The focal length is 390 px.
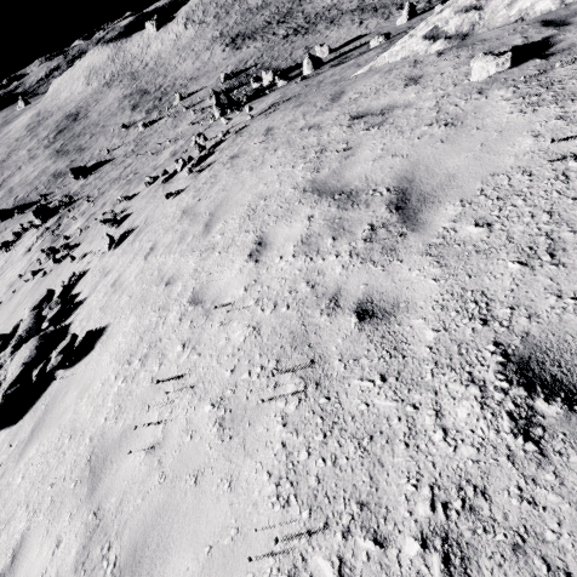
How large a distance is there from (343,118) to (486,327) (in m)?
5.80

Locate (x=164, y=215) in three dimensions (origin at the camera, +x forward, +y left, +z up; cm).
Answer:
(986, 298, 174)

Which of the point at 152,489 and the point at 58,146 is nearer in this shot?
the point at 152,489

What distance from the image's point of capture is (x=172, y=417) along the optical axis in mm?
3613

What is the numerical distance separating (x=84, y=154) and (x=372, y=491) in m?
64.8

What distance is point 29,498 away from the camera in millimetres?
4403

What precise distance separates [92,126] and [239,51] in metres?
27.9

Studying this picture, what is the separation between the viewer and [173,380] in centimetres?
409

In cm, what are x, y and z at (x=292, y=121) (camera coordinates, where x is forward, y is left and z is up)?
(912, -14, 373)

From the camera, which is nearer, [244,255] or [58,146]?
[244,255]

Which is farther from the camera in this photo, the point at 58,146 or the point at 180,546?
the point at 58,146

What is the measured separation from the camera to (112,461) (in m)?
3.79

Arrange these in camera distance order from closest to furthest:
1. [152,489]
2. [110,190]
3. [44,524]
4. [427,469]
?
1. [427,469]
2. [152,489]
3. [44,524]
4. [110,190]

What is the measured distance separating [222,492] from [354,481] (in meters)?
1.00

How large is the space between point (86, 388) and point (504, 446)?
5465mm

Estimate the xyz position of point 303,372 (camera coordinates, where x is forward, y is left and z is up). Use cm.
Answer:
(296, -13, -66)

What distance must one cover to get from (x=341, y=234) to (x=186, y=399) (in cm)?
226

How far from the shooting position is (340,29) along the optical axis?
45757mm

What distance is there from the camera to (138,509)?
9.93 feet

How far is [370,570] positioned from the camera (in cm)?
173

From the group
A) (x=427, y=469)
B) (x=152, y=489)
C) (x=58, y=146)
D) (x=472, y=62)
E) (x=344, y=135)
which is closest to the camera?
(x=427, y=469)

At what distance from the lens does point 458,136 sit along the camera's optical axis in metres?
4.19

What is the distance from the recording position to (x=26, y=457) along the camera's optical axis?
17.4 feet
